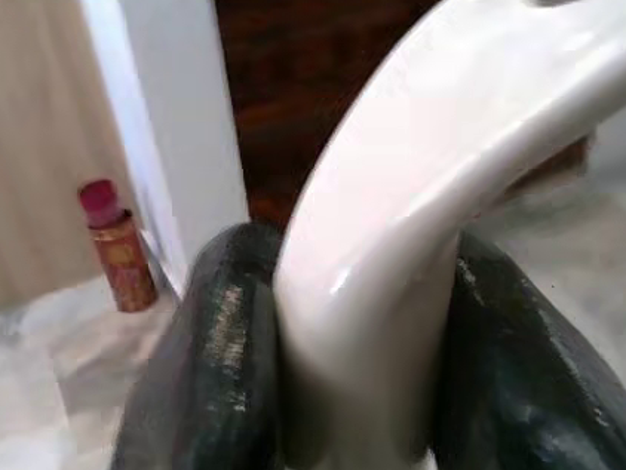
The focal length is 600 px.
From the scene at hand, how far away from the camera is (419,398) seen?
7.0 centimetres

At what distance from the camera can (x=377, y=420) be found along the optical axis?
70 mm

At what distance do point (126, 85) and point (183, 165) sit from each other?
0.179 meters

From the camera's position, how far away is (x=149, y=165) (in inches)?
44.21

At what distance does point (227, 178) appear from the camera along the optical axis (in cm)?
108.0

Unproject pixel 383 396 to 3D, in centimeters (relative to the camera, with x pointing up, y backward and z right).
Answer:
(-1.8, -6.7, 0.8)

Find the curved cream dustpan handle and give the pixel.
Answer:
(444, 160)

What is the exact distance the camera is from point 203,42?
96.0 cm

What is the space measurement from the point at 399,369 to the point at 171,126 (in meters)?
0.978

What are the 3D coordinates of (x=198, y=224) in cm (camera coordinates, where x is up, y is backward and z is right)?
(1.9, -109.6, -21.2)

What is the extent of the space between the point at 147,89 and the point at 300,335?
0.957 metres

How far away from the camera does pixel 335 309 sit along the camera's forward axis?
0.200 ft

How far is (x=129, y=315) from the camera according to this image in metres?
1.368

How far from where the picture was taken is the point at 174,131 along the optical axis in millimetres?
997
